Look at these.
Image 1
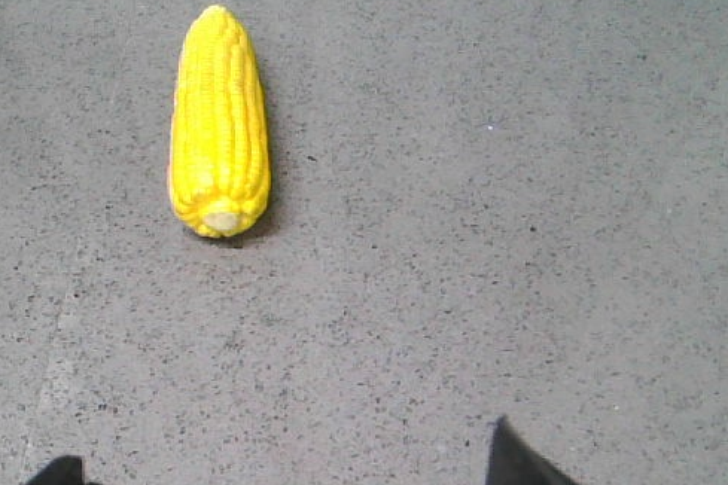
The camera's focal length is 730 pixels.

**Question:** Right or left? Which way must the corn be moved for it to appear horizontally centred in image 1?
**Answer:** right

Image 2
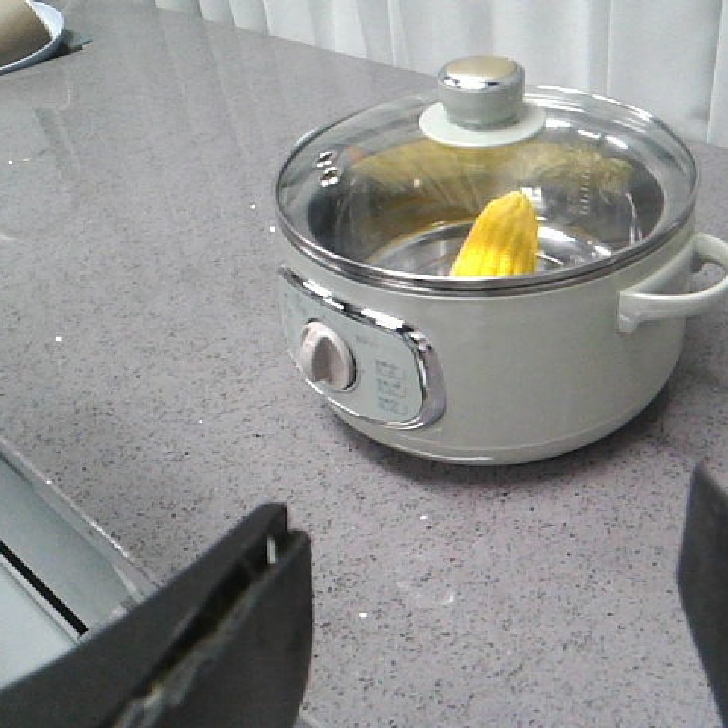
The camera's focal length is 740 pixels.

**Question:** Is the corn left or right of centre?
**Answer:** right

